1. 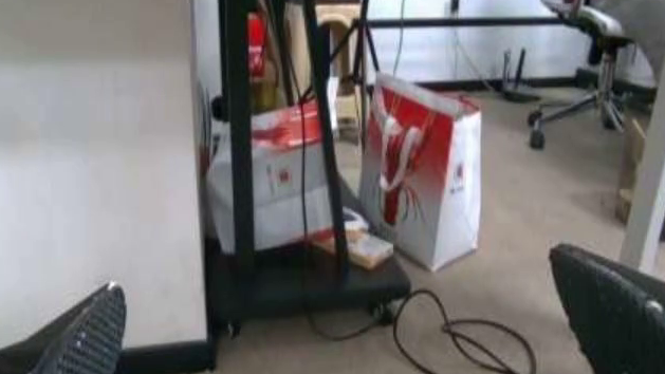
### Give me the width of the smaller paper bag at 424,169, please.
0.31 metres.

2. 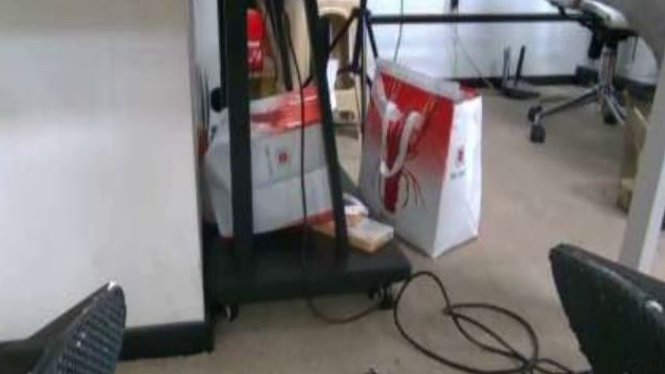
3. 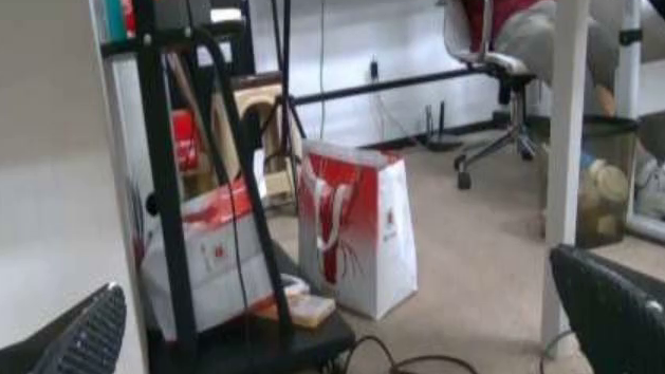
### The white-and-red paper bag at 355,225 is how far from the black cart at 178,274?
0.47 metres.

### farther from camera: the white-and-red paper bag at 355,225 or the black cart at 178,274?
The white-and-red paper bag.

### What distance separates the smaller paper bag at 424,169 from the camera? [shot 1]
1.23 metres.

